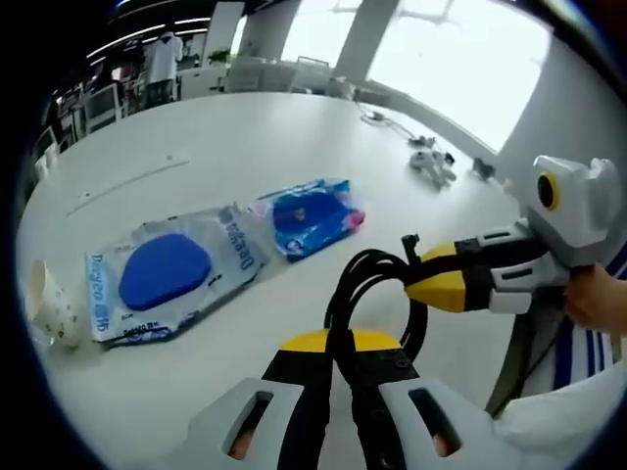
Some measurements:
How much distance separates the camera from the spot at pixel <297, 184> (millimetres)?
314 millimeters

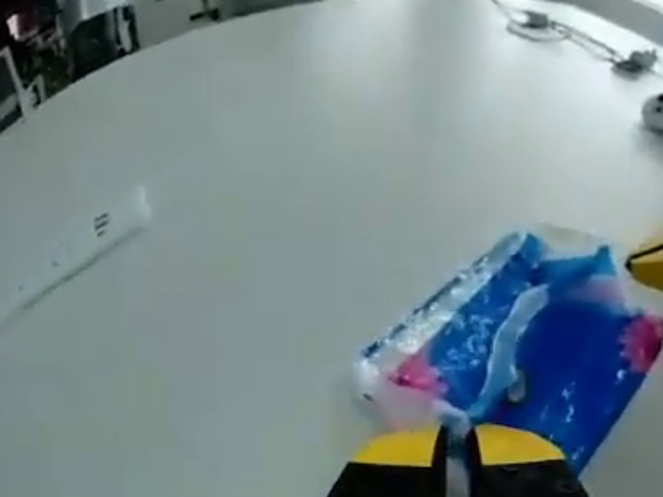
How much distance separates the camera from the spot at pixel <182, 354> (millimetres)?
179 millimeters

